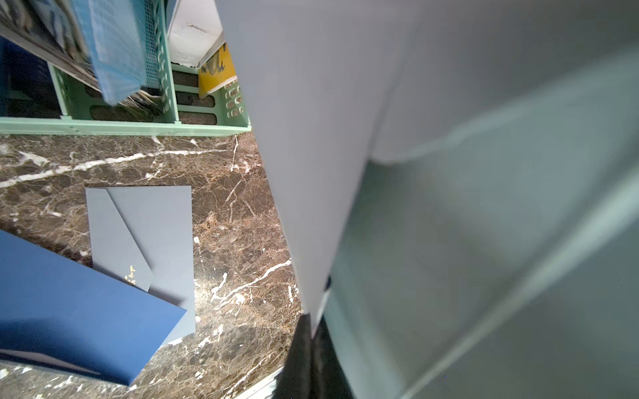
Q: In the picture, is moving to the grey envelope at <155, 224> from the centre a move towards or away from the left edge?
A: Towards.
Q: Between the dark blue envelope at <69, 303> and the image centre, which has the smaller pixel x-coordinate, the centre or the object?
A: The object.
